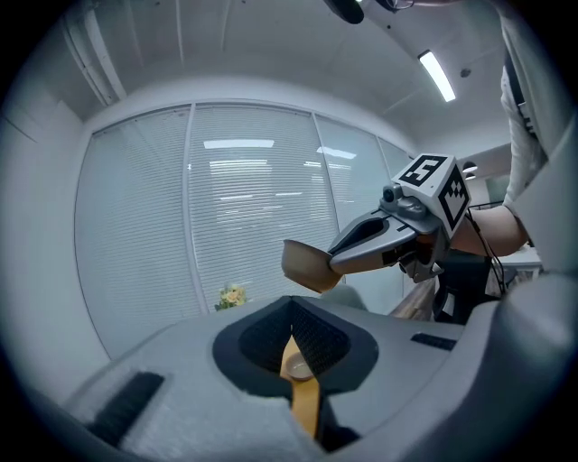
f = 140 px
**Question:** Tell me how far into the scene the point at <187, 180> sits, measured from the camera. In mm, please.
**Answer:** approx. 722 mm

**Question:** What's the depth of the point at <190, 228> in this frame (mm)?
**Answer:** approx. 719 mm

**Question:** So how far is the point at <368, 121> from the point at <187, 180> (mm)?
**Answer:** approx. 2206 mm

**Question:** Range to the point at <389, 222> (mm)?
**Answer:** approx. 149 mm

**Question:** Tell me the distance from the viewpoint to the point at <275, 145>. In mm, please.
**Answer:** approx. 939 mm

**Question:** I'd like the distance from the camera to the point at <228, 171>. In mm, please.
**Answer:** approx. 817 mm

